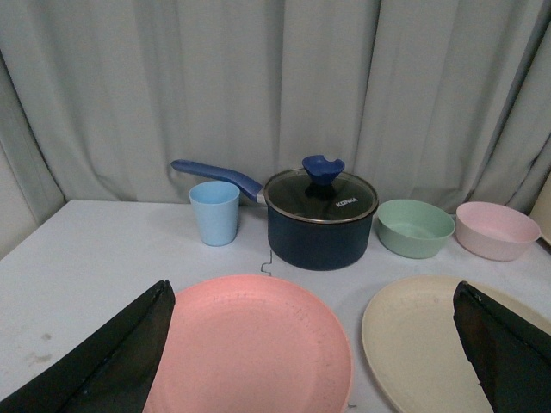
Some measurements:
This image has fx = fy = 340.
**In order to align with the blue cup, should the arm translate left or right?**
left

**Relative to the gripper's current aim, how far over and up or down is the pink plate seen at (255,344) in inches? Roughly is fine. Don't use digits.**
left one inch / down ten inches

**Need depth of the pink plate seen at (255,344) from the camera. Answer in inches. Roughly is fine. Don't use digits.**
fifteen inches

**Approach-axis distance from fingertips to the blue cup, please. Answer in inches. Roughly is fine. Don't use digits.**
fourteen inches

